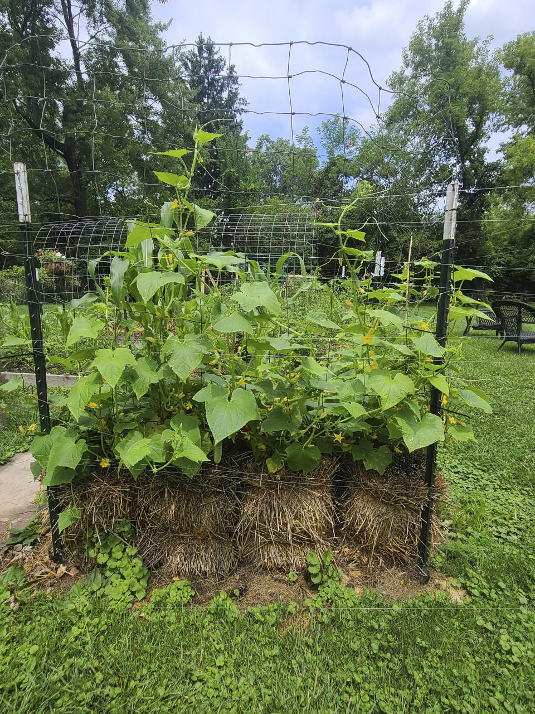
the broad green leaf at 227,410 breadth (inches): 7
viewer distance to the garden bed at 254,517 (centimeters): 183
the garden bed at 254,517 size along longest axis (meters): 1.51
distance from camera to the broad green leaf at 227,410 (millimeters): 1574
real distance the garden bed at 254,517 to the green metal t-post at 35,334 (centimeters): 116
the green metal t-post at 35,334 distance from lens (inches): 72
